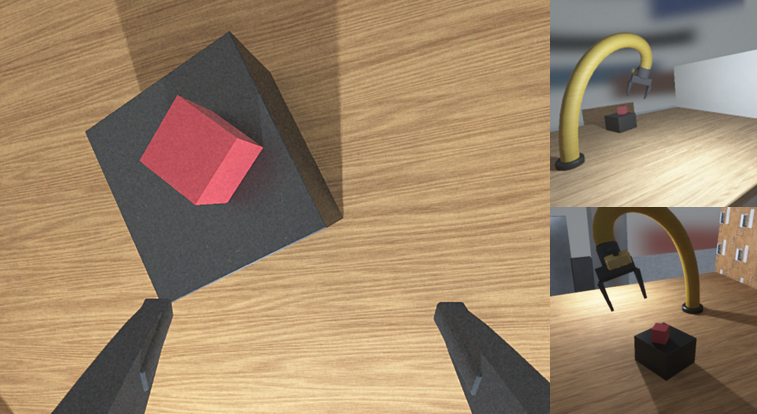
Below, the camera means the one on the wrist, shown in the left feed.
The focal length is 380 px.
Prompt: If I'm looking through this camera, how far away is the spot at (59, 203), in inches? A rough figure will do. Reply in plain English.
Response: Seen from the camera, the spot at (59, 203) lies at a depth of 15 in.

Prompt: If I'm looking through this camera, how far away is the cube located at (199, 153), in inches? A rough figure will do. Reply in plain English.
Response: Seen from the camera, the cube located at (199, 153) lies at a depth of 8 in.

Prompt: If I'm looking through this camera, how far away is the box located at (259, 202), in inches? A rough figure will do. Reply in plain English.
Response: Seen from the camera, the box located at (259, 202) lies at a depth of 9 in.

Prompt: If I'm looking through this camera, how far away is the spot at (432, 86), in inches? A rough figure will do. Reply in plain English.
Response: Seen from the camera, the spot at (432, 86) lies at a depth of 11 in.

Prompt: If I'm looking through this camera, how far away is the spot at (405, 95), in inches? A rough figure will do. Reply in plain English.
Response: Seen from the camera, the spot at (405, 95) lies at a depth of 11 in.

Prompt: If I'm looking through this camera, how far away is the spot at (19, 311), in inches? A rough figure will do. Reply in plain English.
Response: Seen from the camera, the spot at (19, 311) lies at a depth of 16 in.

